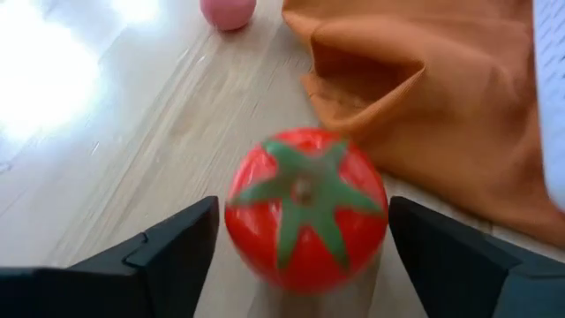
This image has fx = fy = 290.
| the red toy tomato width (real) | 5.1 centimetres |
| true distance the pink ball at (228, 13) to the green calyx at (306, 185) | 12.4 centimetres |
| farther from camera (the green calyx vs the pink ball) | The pink ball |
